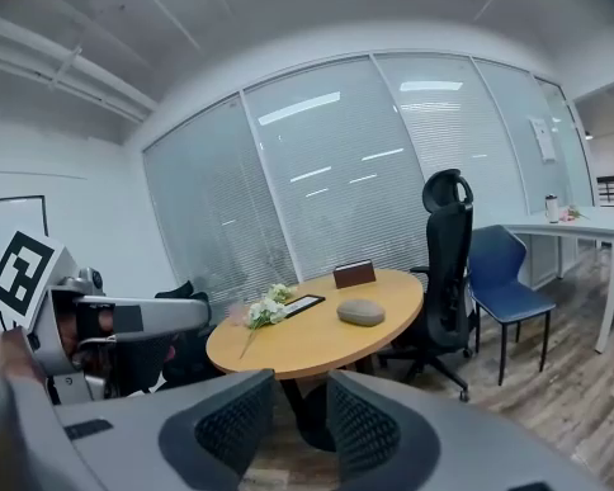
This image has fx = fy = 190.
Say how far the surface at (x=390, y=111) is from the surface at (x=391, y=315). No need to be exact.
150 centimetres
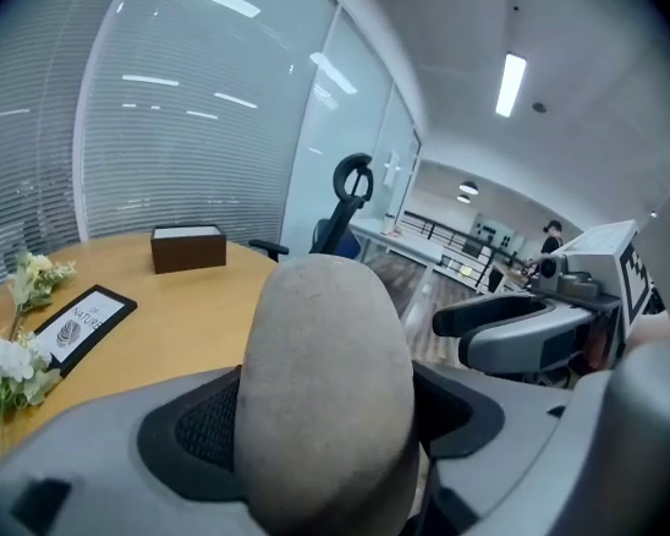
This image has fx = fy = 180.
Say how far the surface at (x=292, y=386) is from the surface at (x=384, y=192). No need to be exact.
277 centimetres
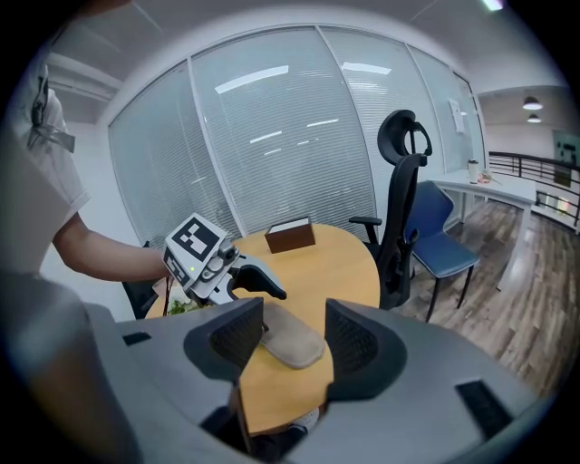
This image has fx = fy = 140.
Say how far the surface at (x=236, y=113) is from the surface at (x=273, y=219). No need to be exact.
82 centimetres
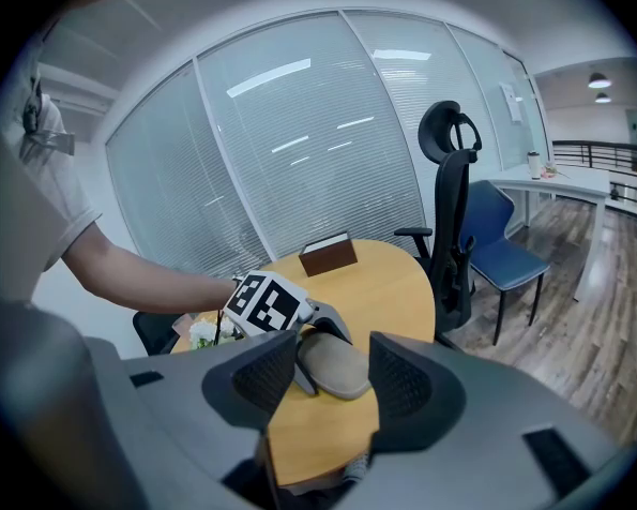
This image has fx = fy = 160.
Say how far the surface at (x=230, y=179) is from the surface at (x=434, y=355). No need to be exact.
114 centimetres
